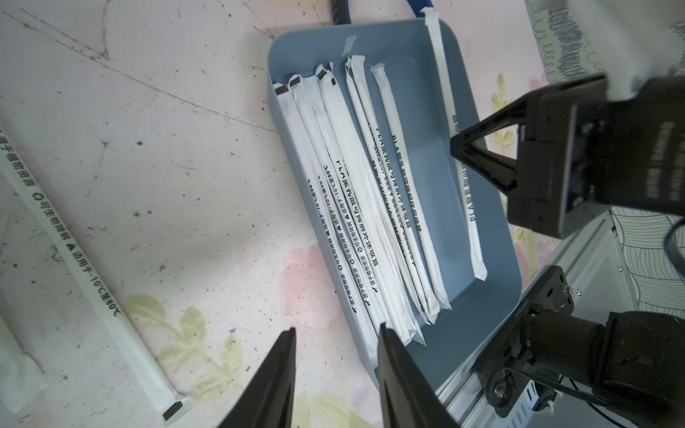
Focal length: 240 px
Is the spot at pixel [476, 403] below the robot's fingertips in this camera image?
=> Yes.
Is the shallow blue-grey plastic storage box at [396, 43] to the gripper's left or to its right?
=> Right.
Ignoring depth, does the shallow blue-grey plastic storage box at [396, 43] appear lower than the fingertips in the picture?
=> No.
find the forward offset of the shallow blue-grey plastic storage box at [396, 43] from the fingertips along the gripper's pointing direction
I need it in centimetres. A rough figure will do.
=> 19 centimetres.
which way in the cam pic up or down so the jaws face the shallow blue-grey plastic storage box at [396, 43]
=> Up.
